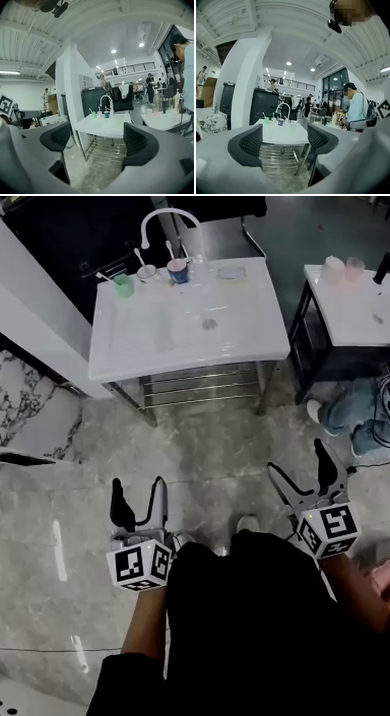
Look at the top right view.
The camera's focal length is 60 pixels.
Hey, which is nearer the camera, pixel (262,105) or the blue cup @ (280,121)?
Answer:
the blue cup @ (280,121)
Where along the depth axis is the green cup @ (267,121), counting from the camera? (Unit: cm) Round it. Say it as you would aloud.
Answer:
seventy-five centimetres
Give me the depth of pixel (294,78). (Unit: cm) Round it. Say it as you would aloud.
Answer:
six hundred sixty-four centimetres
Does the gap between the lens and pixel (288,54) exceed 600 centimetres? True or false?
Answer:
false
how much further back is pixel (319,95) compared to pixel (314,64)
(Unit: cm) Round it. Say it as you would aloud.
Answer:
one hundred twenty-eight centimetres
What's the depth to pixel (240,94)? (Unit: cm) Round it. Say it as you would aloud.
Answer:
sixty centimetres
